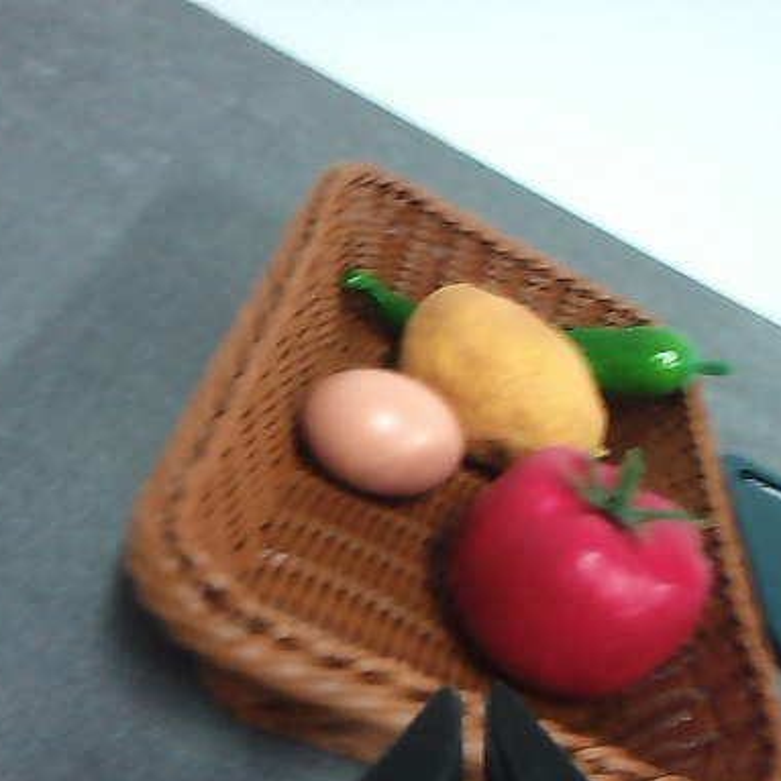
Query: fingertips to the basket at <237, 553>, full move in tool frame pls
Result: Measured from the fingertips in the gripper's frame, the basket at <237, 553> lies 73 mm to the left, 46 mm down and 153 mm forward.
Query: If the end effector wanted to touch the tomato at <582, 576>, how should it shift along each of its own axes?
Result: The TCP reaches the tomato at <582, 576> after a tool-frame translation of 30 mm to the right, 45 mm down and 136 mm forward.
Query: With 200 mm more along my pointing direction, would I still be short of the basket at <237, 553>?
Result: no
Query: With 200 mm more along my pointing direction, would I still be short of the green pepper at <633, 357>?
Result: yes
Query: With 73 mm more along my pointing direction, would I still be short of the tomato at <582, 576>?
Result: yes
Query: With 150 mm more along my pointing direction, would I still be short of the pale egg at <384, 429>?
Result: yes
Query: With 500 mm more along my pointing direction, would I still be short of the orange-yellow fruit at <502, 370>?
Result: no
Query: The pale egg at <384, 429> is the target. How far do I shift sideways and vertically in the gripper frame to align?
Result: Go 32 mm to the left and 21 mm down.
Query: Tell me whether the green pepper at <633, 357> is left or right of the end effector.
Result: The green pepper at <633, 357>? right.
